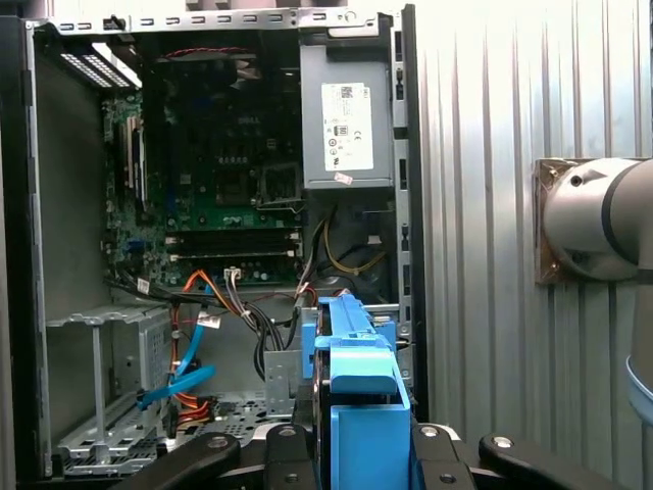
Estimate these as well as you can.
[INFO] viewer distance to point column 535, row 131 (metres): 0.522
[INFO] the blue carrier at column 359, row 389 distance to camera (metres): 0.114
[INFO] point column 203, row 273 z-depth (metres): 0.472
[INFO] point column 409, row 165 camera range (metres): 0.350
